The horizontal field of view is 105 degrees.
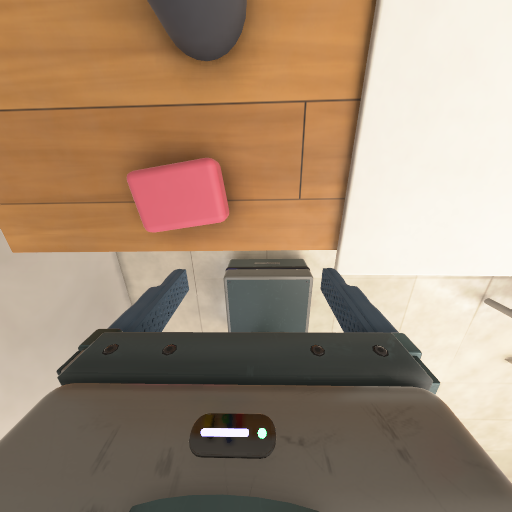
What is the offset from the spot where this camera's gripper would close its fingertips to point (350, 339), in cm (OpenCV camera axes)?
(3.6, 1.1, -9.3)

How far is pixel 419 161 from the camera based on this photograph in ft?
0.926

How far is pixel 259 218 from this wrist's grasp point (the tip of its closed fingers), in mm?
189

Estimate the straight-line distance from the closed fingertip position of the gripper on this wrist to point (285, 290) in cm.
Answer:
80.9

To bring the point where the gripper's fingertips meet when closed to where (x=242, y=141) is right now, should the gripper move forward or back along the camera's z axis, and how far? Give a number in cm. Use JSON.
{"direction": "forward", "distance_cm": 12.9}

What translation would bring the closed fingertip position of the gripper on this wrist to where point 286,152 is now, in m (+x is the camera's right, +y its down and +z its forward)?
(0.048, -0.176, 0.133)

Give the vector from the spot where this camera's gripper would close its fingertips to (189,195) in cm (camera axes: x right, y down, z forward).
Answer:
(-9.1, -10.4, 11.0)

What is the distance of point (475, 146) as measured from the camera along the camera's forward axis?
0.274m

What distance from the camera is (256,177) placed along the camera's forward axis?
0.309 meters

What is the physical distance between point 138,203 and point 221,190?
0.120 metres

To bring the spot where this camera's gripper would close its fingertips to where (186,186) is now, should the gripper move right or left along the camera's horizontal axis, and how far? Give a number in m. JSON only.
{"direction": "left", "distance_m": 0.094}

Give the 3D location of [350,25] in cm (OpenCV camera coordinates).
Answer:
(11.8, -28.7, 24.3)

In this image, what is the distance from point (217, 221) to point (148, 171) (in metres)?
0.112

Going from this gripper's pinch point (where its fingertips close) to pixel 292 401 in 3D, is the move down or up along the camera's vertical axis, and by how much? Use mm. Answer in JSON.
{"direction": "down", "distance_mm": 18}

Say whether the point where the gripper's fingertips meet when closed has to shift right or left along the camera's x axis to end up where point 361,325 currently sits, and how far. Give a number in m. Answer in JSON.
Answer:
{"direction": "right", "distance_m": 0.054}

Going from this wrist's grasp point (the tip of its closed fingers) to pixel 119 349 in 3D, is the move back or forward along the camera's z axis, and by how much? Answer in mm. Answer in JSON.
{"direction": "back", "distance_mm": 95}

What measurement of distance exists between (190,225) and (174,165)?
3.26 inches

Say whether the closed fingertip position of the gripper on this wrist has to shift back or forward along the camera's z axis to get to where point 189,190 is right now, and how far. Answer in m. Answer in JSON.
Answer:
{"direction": "forward", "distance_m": 0.108}

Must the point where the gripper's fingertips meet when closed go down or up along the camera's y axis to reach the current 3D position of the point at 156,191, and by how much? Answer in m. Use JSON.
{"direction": "up", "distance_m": 0.109}

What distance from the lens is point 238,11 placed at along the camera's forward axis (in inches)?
8.44
